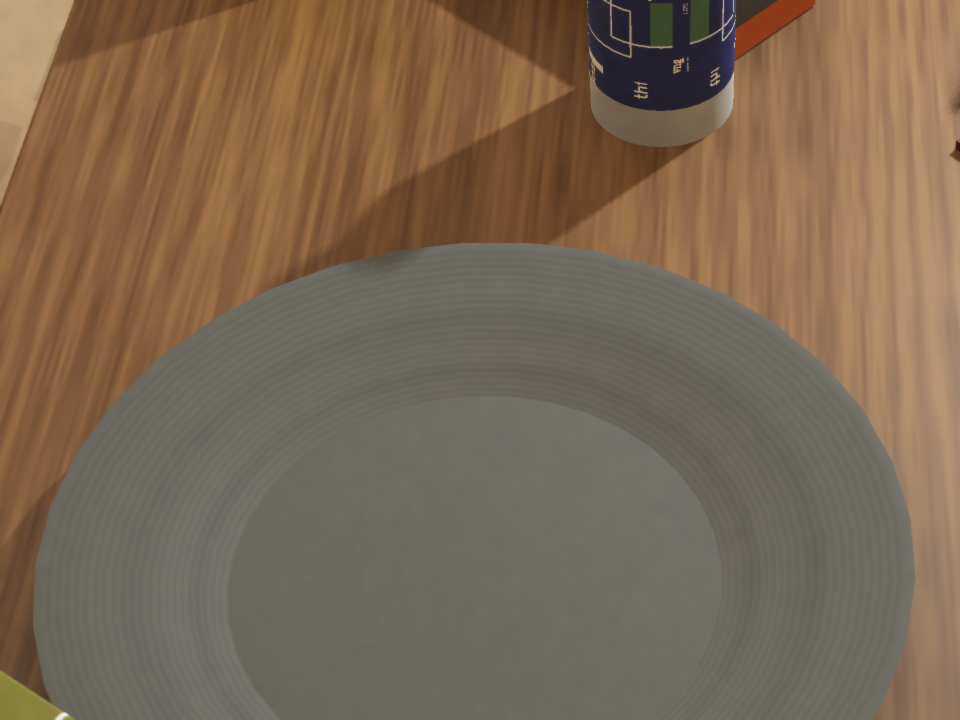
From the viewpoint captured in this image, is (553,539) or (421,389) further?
(421,389)

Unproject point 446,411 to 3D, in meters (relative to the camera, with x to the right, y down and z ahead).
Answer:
(-0.010, 0.015, 0.639)

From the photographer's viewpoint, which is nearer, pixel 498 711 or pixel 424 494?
pixel 498 711

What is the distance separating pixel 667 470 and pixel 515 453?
0.043 metres

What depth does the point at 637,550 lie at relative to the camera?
600mm

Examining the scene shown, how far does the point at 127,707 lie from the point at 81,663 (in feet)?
0.059

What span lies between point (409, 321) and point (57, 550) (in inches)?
4.93

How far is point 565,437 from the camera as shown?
2.064 feet

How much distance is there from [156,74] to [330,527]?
217 millimetres

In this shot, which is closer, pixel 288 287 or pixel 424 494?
pixel 424 494

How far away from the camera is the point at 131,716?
22.00 inches

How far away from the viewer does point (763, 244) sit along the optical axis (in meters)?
0.685

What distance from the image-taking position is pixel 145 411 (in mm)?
628

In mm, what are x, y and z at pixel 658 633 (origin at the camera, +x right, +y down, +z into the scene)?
(46, 71, 580)

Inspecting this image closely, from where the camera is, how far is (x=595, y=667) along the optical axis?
574 mm

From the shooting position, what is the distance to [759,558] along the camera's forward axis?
591 millimetres

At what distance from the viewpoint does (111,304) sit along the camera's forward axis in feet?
2.242
